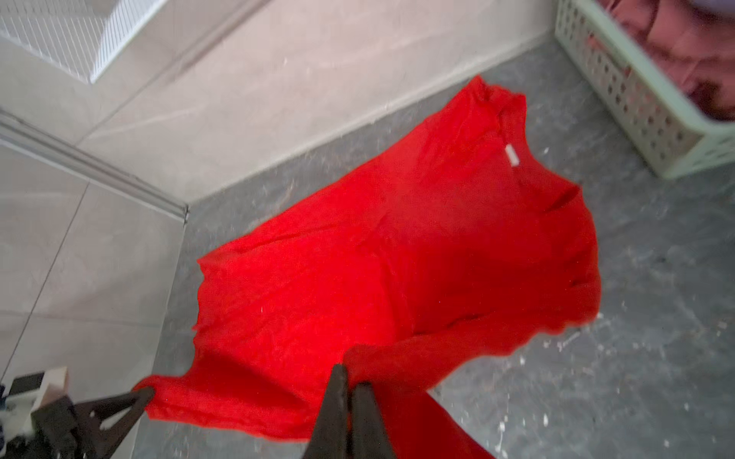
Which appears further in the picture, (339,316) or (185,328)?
(185,328)

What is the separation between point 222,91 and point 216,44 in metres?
0.075

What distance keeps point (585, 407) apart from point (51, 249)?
82.3cm

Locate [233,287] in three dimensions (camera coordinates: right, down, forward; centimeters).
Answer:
(-21.9, 9.9, 47.7)

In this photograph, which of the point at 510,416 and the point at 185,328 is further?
the point at 185,328

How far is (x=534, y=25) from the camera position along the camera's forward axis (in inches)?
14.50

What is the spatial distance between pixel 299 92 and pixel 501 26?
320 mm

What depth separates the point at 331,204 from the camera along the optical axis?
43.3 cm

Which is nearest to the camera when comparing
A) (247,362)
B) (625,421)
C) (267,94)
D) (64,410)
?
(625,421)

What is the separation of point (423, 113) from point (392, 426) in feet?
1.383

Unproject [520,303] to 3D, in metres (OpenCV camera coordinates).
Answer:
(0.172, 0.071, 0.262)

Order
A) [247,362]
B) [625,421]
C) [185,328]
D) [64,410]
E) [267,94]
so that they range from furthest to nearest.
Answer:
[185,328] > [267,94] > [247,362] > [64,410] > [625,421]

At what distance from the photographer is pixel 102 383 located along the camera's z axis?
0.509 m

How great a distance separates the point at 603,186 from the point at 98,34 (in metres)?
0.604

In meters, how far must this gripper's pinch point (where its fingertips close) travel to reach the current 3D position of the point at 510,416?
0.241

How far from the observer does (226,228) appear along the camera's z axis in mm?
563

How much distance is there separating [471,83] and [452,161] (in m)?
0.115

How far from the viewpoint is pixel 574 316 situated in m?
0.240

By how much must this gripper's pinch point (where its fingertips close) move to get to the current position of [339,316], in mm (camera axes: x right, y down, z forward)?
(-16, 63, 266)

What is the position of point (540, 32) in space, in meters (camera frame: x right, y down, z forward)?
(0.270, -0.264, 0.368)

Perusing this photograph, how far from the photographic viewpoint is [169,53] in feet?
1.249

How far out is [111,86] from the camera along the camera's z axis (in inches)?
16.45

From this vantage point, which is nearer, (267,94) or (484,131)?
(484,131)

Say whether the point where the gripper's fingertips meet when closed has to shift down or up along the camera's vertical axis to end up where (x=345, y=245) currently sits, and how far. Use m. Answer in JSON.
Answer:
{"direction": "up", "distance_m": 0.027}

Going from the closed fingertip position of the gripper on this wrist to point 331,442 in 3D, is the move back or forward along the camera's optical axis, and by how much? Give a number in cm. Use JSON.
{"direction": "back", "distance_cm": 3.3}

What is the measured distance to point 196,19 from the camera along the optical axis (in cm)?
34.8

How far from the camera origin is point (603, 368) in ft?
0.738
